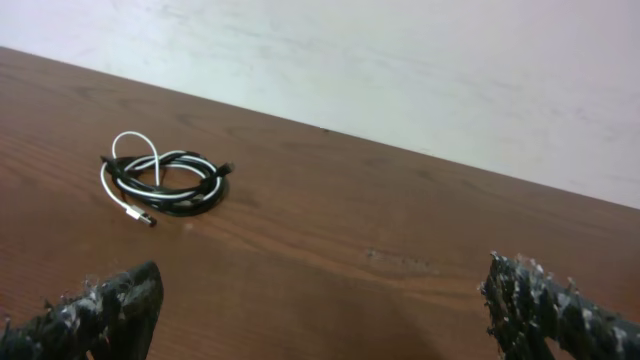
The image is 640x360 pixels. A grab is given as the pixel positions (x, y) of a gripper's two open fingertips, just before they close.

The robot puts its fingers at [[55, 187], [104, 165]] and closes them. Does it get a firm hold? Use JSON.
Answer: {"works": false, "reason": "slips"}

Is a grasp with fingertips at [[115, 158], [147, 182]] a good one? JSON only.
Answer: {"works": true}

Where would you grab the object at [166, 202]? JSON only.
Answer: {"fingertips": [[96, 198], [147, 177]]}

